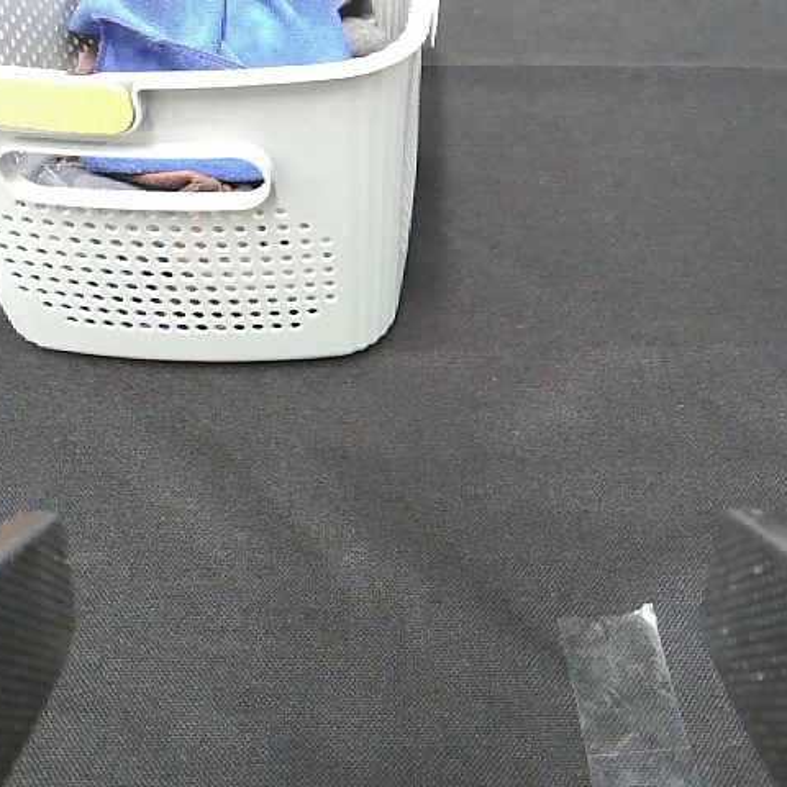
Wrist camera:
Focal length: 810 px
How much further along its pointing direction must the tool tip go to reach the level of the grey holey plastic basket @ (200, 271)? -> 295 mm.
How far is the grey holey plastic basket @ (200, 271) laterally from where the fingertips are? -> For the grey holey plastic basket @ (200, 271): 92 mm left.
